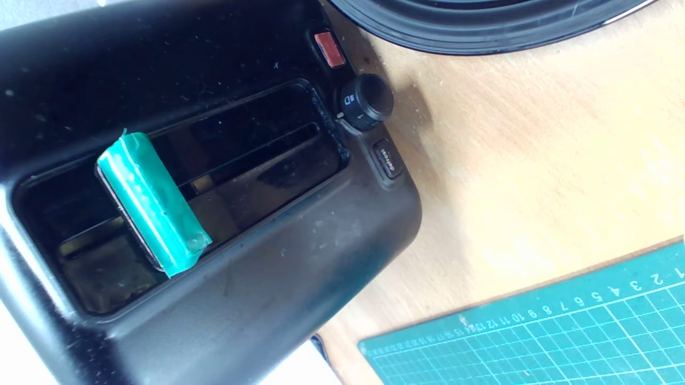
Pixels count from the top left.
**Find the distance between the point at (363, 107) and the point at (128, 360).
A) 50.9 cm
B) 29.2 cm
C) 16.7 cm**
C

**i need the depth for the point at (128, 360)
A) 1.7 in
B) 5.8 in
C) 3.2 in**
B

